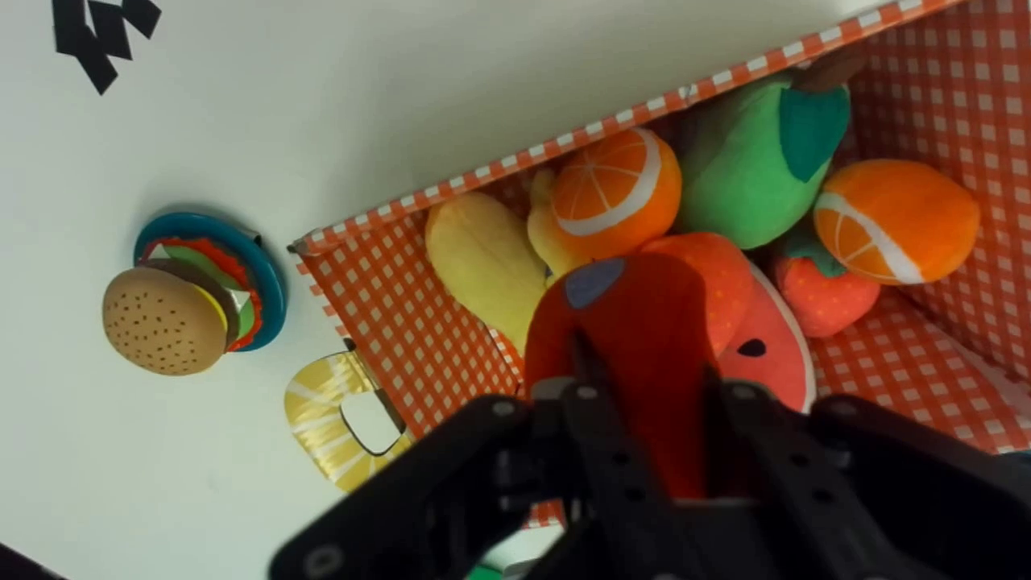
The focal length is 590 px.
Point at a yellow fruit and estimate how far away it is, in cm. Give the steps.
Location: (484, 258)
Edge pixels: (459, 303), (524, 229)
Span in the image = sqrt((524 - 459)^2 + (303 - 229)^2) = 98 px
True span ≈ 4.9 cm
Depth = focal length * true span / span in the image = 590 * 4.9 / 98 = 29.5 cm
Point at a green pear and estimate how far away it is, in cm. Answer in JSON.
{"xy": [749, 161], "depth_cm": 22.9}
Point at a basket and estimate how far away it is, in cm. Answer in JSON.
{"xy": [499, 169], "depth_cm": 20.9}
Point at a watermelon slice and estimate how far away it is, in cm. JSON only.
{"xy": [769, 354], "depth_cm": 26.3}
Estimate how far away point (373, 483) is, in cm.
9.9
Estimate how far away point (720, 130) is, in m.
0.232
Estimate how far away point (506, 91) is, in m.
0.296
